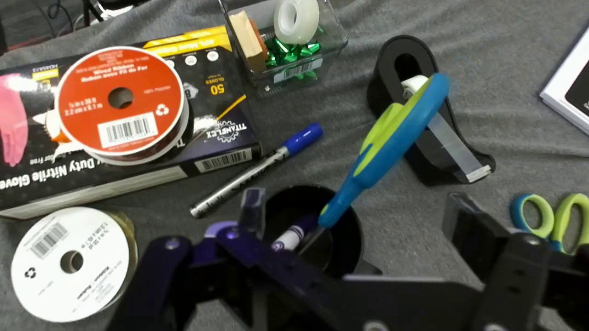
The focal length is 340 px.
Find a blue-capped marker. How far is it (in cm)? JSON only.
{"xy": [301, 140], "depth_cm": 35.7}
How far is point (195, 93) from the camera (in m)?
0.312
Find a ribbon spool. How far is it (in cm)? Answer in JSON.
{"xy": [121, 102], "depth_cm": 27.8}
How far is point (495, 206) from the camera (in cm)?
37.1
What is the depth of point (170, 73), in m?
0.287
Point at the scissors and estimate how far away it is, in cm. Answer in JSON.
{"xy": [555, 221], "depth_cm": 36.8}
